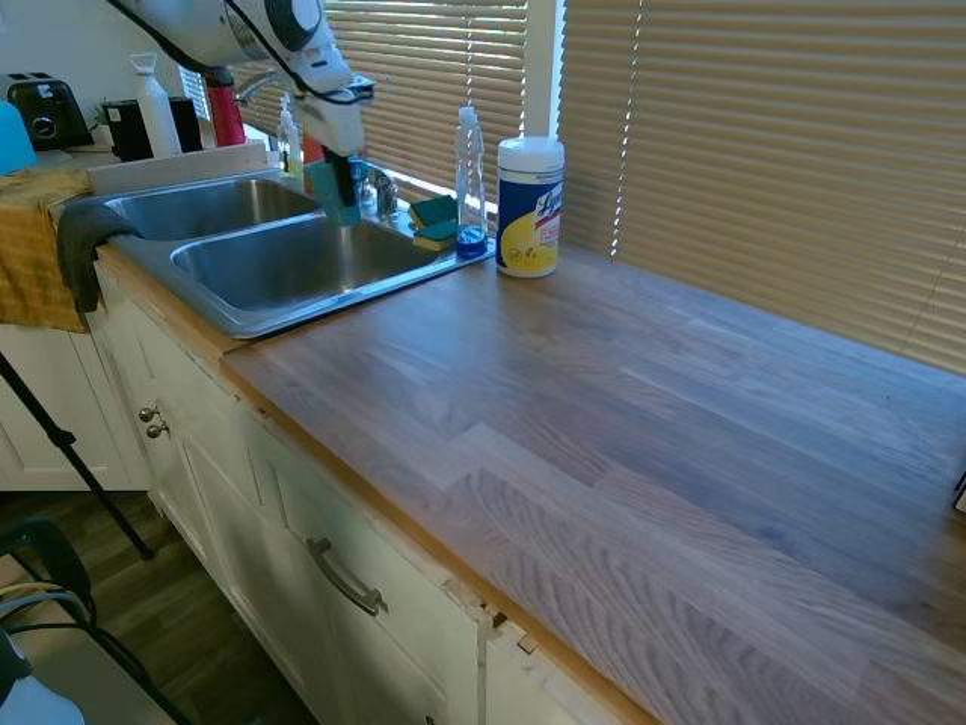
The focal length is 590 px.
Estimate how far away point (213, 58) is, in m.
0.689
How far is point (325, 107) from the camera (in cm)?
74.6
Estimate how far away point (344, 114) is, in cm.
75.8
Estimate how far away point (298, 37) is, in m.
0.673
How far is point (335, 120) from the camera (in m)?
0.756
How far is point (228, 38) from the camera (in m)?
0.662
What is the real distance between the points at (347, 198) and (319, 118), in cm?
13.2
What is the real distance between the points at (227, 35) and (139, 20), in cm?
8.5
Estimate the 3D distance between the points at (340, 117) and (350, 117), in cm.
1.4
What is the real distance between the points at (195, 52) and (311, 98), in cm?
13.7
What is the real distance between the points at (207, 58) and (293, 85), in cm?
10.9
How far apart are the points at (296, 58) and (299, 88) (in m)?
0.036
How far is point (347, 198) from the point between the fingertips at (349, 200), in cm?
1.2
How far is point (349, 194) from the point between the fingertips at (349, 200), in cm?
1.6
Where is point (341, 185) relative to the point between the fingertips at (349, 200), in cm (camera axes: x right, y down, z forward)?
-0.4, -1.4, -3.1
